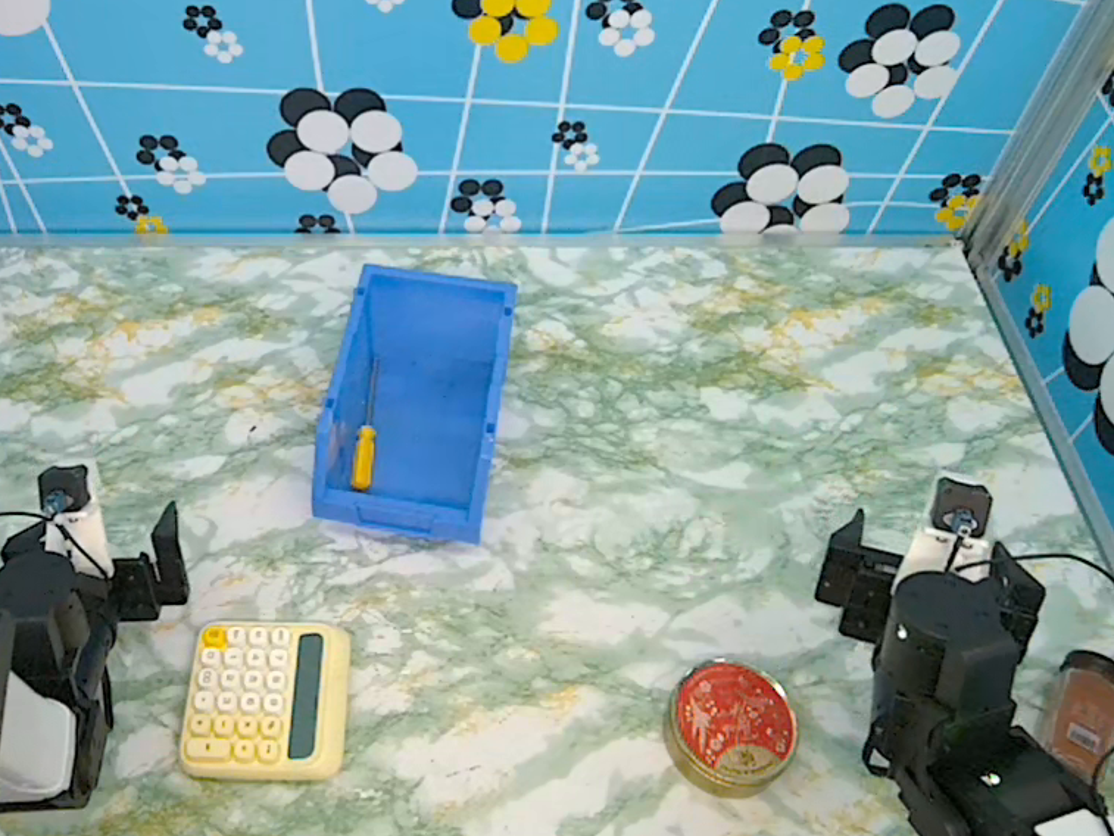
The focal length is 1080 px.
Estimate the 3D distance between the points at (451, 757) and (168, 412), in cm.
43.4
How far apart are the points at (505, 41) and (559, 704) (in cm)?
62.6
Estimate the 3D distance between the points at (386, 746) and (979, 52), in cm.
86.6
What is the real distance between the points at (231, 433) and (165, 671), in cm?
24.5
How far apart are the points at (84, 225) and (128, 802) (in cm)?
65.7
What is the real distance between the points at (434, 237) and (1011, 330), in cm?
65.2
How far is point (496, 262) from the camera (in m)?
1.211
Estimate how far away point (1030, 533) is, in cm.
99.0
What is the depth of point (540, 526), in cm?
99.7
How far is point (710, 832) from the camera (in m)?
0.830
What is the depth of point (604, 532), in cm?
100.0
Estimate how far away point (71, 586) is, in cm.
73.0
